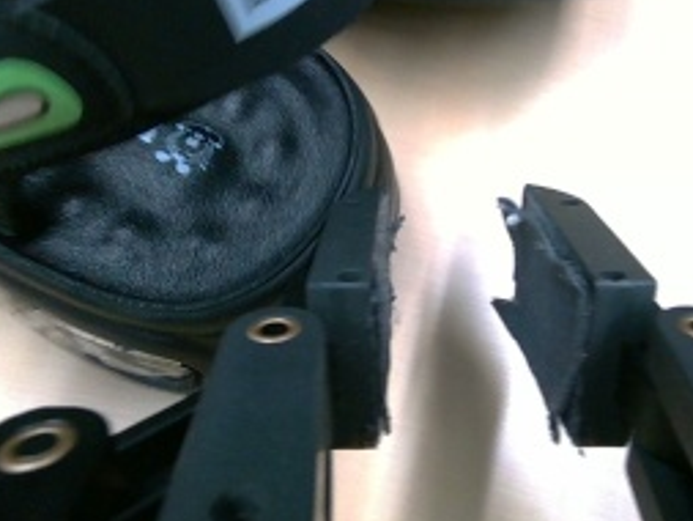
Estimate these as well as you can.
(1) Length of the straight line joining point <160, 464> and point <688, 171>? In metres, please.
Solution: 0.127 metres.
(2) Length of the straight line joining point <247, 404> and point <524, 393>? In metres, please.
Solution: 0.071 metres.
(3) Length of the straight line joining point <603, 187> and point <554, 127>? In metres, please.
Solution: 0.019 metres.
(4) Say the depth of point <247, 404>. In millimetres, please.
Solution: 63 millimetres.
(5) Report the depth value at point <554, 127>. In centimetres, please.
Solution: 13.8 centimetres.
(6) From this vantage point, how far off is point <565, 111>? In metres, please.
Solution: 0.139 metres.
